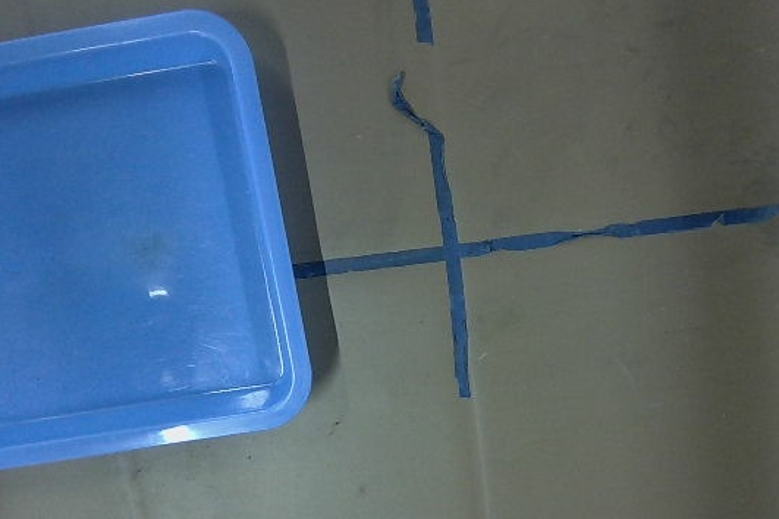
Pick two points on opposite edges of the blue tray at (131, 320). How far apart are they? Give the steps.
Real size ≈ 26.2 cm
Edge pixels: (76, 30), (139, 446)
Size in pixels = √((139 − 76)² + (446 − 30)²) = 421 px
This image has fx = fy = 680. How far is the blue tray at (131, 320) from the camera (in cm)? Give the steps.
Depth = focal length × real size ÷ size in pixels = 680 × 26.2 ÷ 421 = 42.3 cm
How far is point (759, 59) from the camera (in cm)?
43.5
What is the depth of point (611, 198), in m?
0.451
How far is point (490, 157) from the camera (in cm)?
44.7
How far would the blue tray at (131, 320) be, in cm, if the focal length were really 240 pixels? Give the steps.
Depth = focal length × real size ÷ size in pixels = 240 × 26.2 ÷ 421 = 14.9 cm
